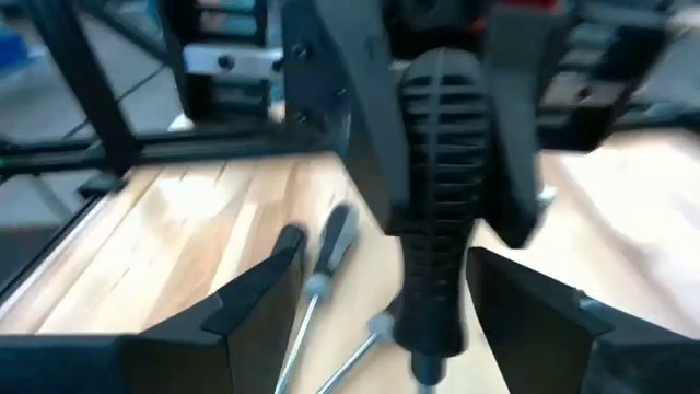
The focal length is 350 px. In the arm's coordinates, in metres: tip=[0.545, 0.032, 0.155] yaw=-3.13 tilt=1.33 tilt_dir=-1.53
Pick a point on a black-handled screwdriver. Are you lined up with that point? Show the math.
Black-handled screwdriver: at (438, 164)
Where the gripper would land if lowered straight down: (385, 258)
Offset right in the picture ~ 0.014 m
Offset up in the picture ~ -0.008 m (as if seen from straight overhead; perspective puts the point's pixel above the landing spot)
Picture right, in the arm's axes = (cos(yaw), sin(yaw)) = (cos(-3.13), sin(-3.13)) = (-1.000, -0.012)
Picture up, in the arm's axes = (-sin(yaw), cos(yaw)) = (0.012, -1.000)
Move = offset right * picture right + offset up * picture up = 0.014 * (-1.000, -0.012) + (-0.008) * (0.012, -1.000) = (-0.014, 0.008) m
Target = tip + move = (0.545, 0.032) + (-0.014, 0.008) = (0.531, 0.040) m
Distance to move = sqrt((-0.014)**2 + 0.008**2) = 0.016 m
Lined up (within 0.02 m)? 0.016 < 0.02, so yes
